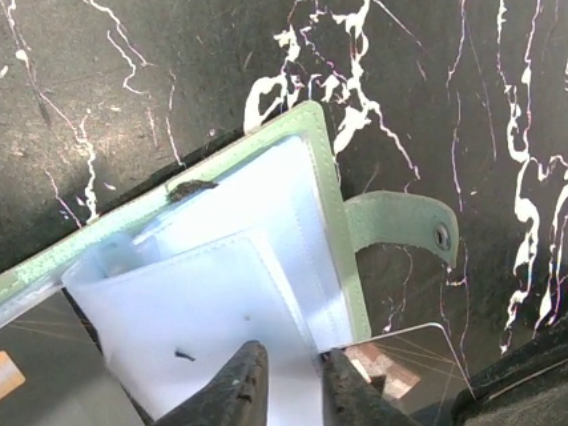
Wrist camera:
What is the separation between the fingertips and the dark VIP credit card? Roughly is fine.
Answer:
7 centimetres
